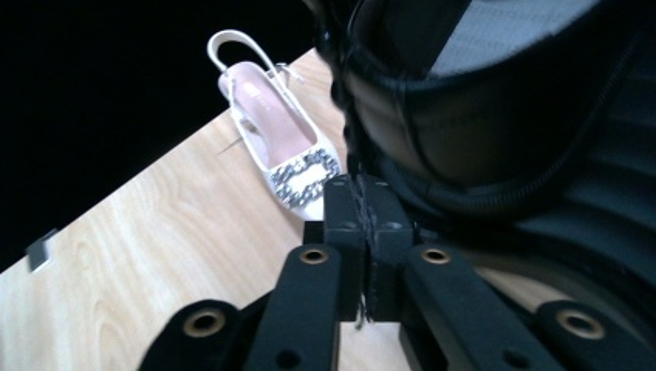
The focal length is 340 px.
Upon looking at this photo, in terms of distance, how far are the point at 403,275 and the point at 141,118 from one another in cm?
79.7

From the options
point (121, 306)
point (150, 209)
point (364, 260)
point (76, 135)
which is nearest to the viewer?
point (364, 260)

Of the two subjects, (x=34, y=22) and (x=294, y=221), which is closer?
(x=294, y=221)

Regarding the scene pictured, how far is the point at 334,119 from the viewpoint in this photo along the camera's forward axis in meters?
0.39

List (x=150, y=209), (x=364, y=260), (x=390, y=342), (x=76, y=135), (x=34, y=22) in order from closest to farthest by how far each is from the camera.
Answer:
(x=364, y=260) → (x=390, y=342) → (x=150, y=209) → (x=34, y=22) → (x=76, y=135)

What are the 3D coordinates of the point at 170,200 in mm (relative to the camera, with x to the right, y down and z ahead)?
(-180, 17, 386)

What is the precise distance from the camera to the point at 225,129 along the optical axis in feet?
1.44

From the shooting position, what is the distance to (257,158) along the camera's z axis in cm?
31.8

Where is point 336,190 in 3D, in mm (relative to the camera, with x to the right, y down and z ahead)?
(3, 2, 103)

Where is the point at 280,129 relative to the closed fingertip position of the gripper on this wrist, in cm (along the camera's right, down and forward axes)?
(-5.7, -6.5, 23.9)

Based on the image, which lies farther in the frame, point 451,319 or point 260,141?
point 260,141

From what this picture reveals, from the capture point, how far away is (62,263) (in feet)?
1.23

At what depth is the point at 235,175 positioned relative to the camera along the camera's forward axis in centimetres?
38.0

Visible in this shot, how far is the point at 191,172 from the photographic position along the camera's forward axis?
0.41 meters

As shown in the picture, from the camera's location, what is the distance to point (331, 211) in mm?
89

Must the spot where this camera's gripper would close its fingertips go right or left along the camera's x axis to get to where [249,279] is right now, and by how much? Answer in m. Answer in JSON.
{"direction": "left", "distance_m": 0.076}

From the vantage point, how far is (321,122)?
0.39 m

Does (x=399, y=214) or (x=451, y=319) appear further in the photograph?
(x=399, y=214)

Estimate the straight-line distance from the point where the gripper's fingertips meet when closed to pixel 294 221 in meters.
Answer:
0.21

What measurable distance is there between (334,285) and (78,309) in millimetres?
376

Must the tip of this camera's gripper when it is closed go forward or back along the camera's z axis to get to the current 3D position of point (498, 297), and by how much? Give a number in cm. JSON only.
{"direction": "back", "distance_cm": 5.3}

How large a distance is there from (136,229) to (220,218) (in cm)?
10.7

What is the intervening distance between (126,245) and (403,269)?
0.37 m

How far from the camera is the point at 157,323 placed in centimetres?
29.3

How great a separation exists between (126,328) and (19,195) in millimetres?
522

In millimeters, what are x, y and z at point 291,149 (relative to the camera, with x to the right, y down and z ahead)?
(-37, -37, 350)

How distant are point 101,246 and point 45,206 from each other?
1.328 ft
